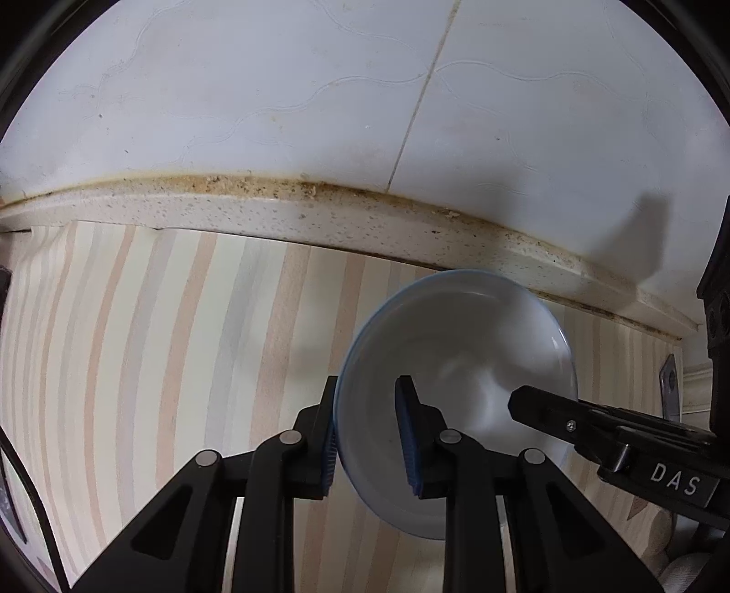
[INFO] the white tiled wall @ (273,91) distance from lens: 9.4 cm
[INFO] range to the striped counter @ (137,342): 13.9 cm
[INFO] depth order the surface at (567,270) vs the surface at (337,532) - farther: the surface at (567,270)
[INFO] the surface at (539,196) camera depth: 13.6 cm
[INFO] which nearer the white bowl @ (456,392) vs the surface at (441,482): the surface at (441,482)
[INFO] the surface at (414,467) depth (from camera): 6.9 cm
